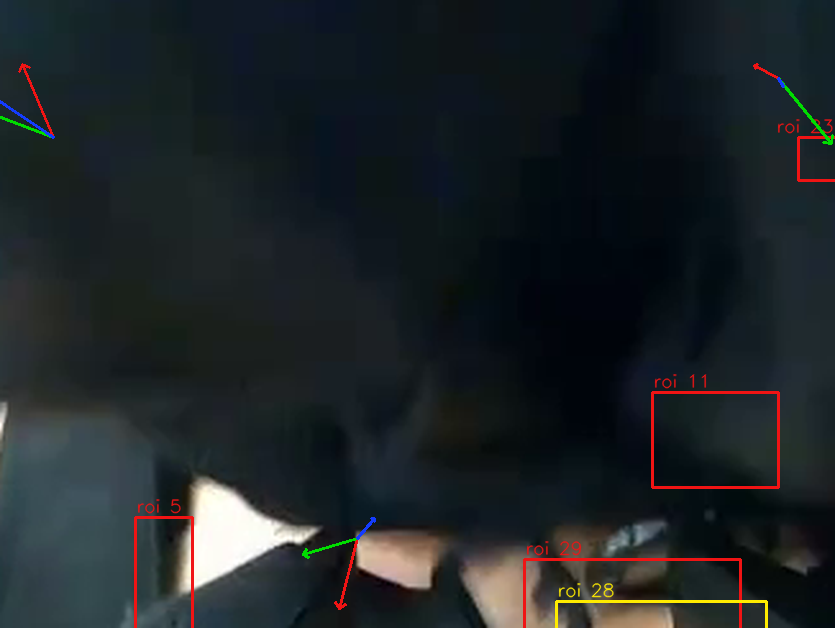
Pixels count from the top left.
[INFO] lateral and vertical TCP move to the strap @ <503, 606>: left 0.001 metres, down 0.017 metres
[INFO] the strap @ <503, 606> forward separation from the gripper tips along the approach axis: 0.017 metres
